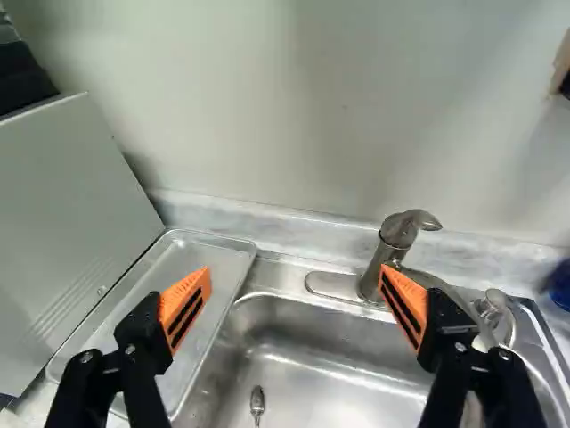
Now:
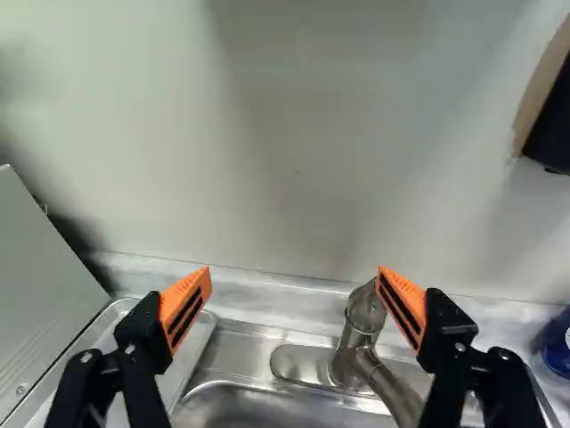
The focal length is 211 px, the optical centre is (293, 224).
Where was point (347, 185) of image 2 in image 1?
[390, 121]
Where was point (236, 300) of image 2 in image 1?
[274, 234]
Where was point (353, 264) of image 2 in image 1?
[383, 202]
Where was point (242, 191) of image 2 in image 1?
[290, 127]
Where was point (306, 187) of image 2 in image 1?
[351, 123]
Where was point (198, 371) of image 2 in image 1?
[245, 285]
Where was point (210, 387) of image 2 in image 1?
[255, 297]
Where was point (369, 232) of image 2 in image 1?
[403, 169]
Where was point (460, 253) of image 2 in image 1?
[487, 192]
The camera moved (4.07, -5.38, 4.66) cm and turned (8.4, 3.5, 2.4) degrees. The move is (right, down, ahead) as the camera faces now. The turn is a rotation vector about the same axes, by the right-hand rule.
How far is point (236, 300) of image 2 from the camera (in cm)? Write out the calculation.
Match in image 1: (274, 234)
Lens distortion: small
Without the rotation = (274, 234) rotated by (-8.4, -3.5, -2.4) degrees = (262, 267)
Shift in y = 267 - 300 = -33 px
Pixels from centre = 267 - 224 = 43 px
Depth = (focal length * move down - pixels from centre * move ahead) / shift = (211 * (-5.38) - 43 * 4.66) / (-33) = (-1135.18 - 200.38) / (-33) = -1335.56 / (-33) = 40.5 cm
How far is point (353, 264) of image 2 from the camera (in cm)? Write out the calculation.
Match in image 1: (383, 202)
Lens distortion: small
Without the rotation = (383, 202) rotated by (-8.4, -3.5, -2.4) degrees = (367, 230)
Shift in y = 230 - 264 = -34 px
Pixels from centre = 230 - 224 = 6 px
Depth = (focal length * move down - pixels from centre * move ahead) / shift = (211 * (-5.38) - 6 * 4.66) / (-34) = (-1135.18 - 27.96) / (-34) = -1163.14 / (-34) = 34.2 cm
